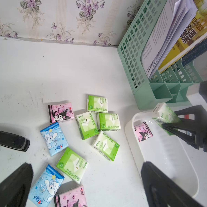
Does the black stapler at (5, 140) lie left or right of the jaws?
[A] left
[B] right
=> [A] left
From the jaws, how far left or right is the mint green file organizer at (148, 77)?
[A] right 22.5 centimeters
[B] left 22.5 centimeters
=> [A] right 22.5 centimeters
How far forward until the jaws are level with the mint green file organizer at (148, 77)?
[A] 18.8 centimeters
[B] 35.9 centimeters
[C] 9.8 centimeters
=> [B] 35.9 centimeters
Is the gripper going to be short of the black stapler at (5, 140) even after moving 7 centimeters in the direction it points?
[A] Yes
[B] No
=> [A] Yes
